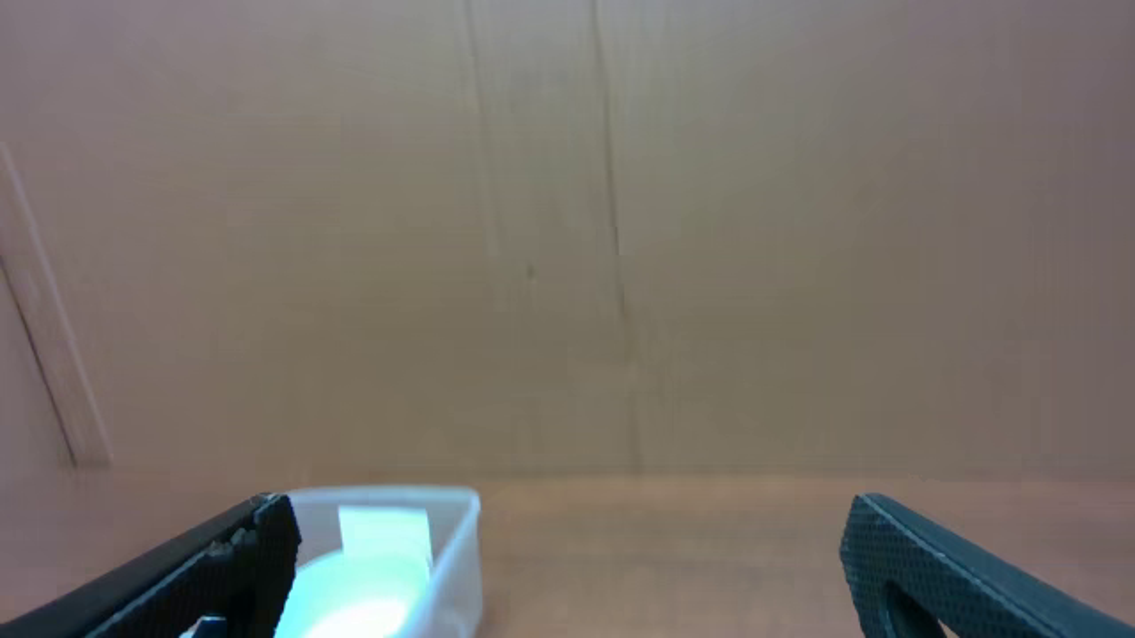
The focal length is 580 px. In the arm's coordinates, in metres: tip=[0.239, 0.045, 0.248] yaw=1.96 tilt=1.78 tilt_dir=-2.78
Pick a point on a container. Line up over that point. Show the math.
Container: pixel (435, 582)
Where the gripper would land: below the picture
Gap right in the picture ≈ -0.103 m
Gap up in the picture ≈ 0.227 m
Picture right, in the arm's axes = (cos(yaw), sin(yaw)) = (cos(1.96), sin(1.96)) = (-0.379, 0.925)
Picture up, in the arm's axes = (-sin(yaw), cos(yaw)) = (-0.925, -0.379)
Move = gap right × picture right + gap up × picture up = -0.103 × (-0.379, 0.925) + 0.227 × (-0.925, -0.379) = (-0.171, -0.181) m
Goal = tip + move = (0.239, 0.045) + (-0.171, -0.181) = (0.068, -0.136) m
Distance to move = √((-0.171)² + (-0.181)²) = 0.249 m
Lined up before moving (within 0.02 m)? 0.249 ≥ 0.02, so no
